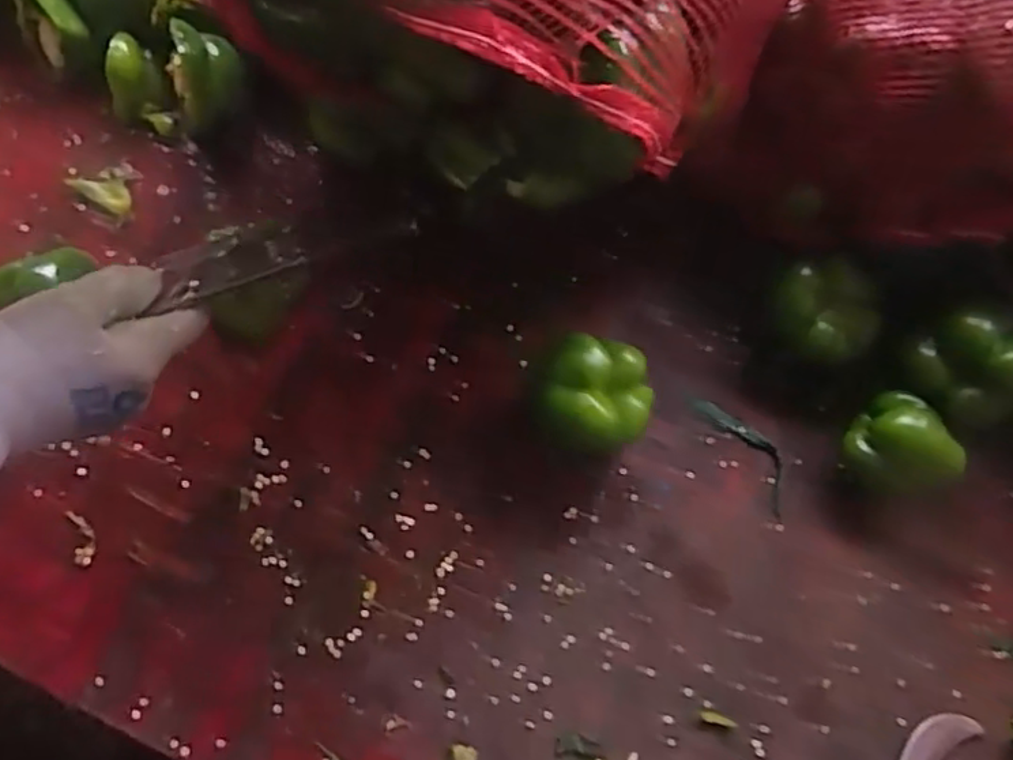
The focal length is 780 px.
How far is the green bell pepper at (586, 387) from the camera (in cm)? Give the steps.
Edges: (592, 334), (592, 453)
Physical size: about 7.4 cm
Size in pixels = 453 - 334 = 119 px
Depth = focal length * physical size / size in pixels = 780 * 7.4 / 119 = 48.5 cm
